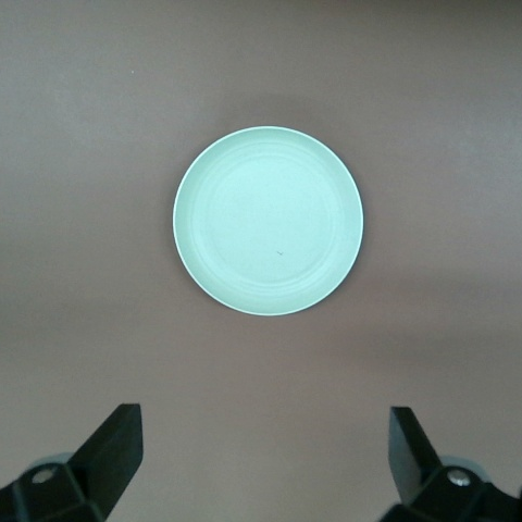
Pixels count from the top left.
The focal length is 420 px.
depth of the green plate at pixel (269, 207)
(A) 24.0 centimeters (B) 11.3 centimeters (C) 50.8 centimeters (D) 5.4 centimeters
C
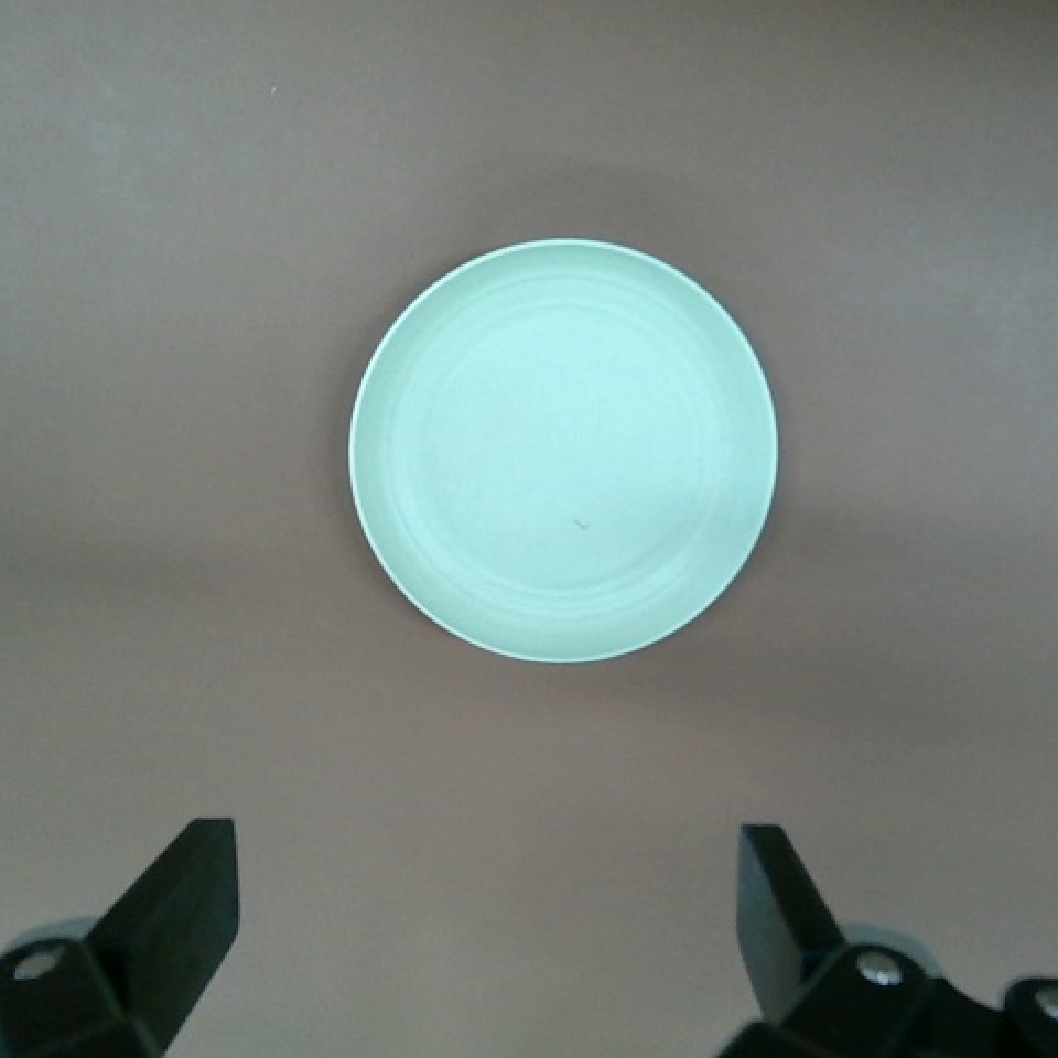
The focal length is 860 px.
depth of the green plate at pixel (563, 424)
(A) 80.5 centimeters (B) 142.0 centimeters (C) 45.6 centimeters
C
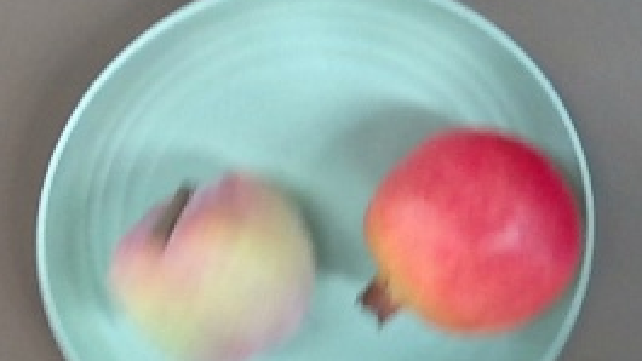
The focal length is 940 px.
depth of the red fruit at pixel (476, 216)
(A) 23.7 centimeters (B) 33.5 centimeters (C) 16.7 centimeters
B
